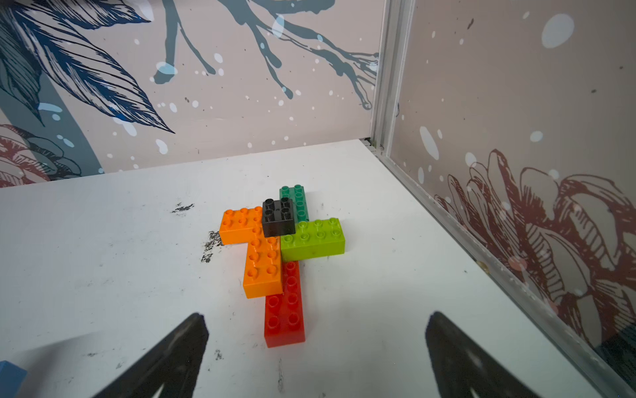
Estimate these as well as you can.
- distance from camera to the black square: 224 mm
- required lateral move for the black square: left
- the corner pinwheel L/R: left
